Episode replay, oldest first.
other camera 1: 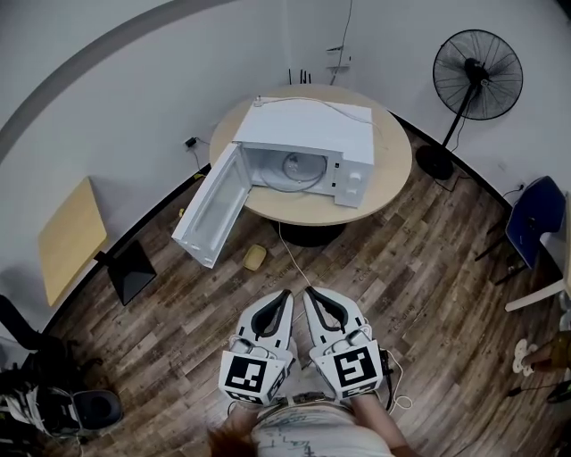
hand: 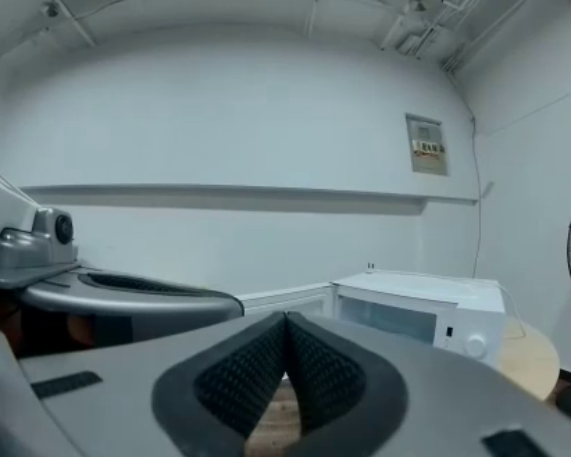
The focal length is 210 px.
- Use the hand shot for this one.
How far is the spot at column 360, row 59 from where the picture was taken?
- Approx. 1.50 meters
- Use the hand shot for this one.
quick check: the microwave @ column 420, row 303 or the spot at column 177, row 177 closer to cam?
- The microwave @ column 420, row 303
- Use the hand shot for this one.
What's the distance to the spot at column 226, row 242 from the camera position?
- Approx. 1.48 meters
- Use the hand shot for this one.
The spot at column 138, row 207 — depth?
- Approx. 1.40 meters
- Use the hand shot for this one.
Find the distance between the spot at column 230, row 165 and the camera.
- Approx. 1.36 meters
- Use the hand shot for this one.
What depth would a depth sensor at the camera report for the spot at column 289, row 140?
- Approx. 1.41 meters
